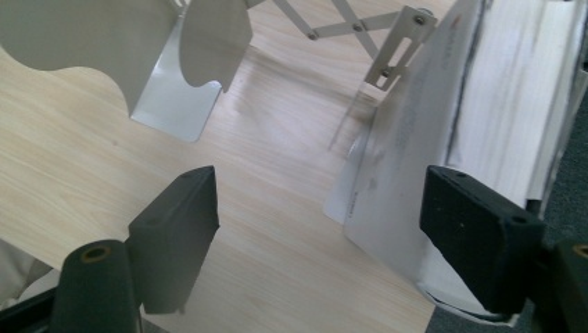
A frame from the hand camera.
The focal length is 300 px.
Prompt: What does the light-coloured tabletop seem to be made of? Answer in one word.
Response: Wood

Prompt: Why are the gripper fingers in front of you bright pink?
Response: The gripper fingers aren't bright pink; they're black.

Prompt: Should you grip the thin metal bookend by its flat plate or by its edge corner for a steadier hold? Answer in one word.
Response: Plate

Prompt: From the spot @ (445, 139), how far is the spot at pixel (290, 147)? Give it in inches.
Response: ~8.6 inches

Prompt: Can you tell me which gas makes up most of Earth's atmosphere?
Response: Nitrogen makes up most of Earth's atmosphere.

